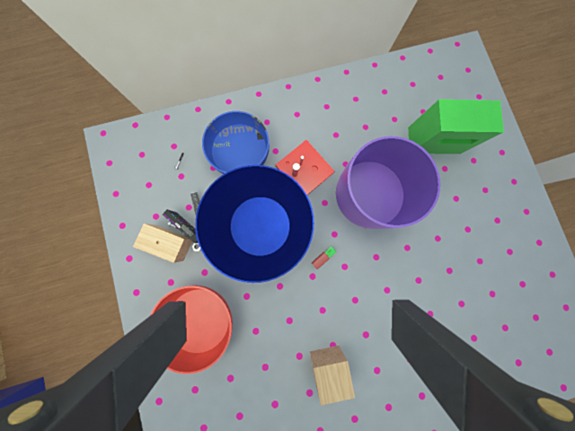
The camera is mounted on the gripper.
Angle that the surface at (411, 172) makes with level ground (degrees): 87
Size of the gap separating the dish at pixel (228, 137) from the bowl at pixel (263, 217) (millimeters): 14
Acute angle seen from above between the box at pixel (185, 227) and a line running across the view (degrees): 40
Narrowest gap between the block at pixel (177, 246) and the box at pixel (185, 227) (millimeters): 5
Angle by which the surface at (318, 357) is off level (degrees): 90
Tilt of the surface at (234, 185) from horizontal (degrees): 67
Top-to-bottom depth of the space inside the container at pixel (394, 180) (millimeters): 80
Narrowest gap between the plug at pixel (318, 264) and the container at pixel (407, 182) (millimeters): 52
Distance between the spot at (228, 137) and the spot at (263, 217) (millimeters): 150
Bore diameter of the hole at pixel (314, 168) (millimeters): 12
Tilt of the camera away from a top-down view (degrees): 7
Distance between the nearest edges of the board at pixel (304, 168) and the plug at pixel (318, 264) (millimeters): 90
